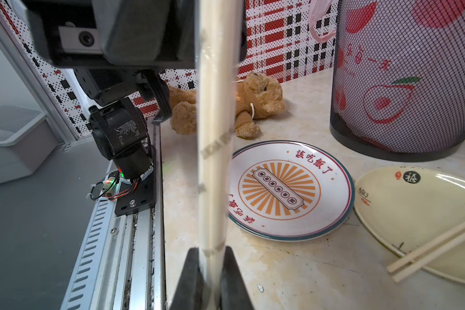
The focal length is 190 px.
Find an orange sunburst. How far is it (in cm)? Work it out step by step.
Position in the image: (288, 191)
Edges: (238, 189), (319, 189)
Apparent span = 319 - 238 = 81 px
Physical span ≈ 12.3 cm
Depth = focal length * physical span / apparent span = 190 * 12.3 / 81 = 28.9 cm
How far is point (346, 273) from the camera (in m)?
0.210
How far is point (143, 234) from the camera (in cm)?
30.6
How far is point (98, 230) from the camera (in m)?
0.327
